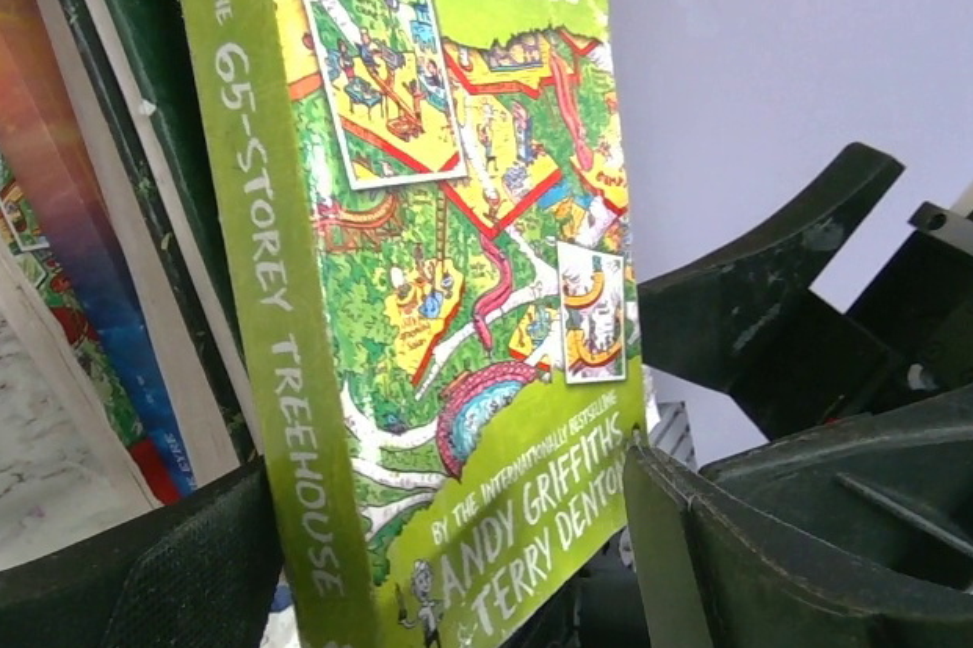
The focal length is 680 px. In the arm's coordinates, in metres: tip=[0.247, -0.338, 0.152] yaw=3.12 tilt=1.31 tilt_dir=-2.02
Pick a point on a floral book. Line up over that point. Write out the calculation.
Floral book: at (409, 110)
Spot straight below the gripper: (459, 460)
Error right in the image: about -0.032 m
Error up in the image: about 0.064 m
Image right, in the arm's axes = (cos(yaw), sin(yaw)) = (cos(3.12), sin(3.12)) = (-1.000, 0.022)
Image up, in the arm's axes = (-sin(yaw), cos(yaw)) = (-0.022, -1.000)
Move = error right * image right + error up * image up = -0.032 * (-1.000, 0.022) + 0.064 * (-0.022, -1.000) = (0.031, -0.065) m
Goal = tip + move = (0.247, -0.338) + (0.031, -0.065) = (0.278, -0.403) m
Distance to move = sqrt(0.031^2 + (-0.065)^2) = 0.072 m
Lined up already (within 0.02 m)? 0.072 >= 0.02, so no
